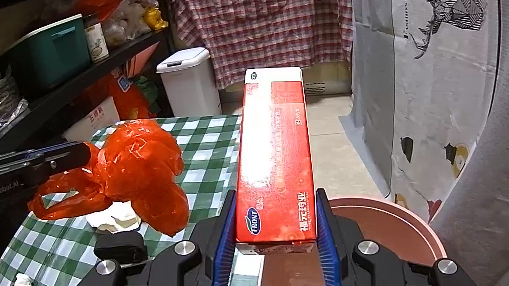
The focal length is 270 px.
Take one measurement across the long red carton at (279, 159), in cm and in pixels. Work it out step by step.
Real span ≈ 3.3 cm
Opposite edges: (239, 161), (310, 159)
Span in the image = √((310 - 239)² + (161 - 159)²) = 71 px
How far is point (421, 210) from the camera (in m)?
0.49
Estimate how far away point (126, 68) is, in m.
0.85
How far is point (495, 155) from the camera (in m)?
0.21
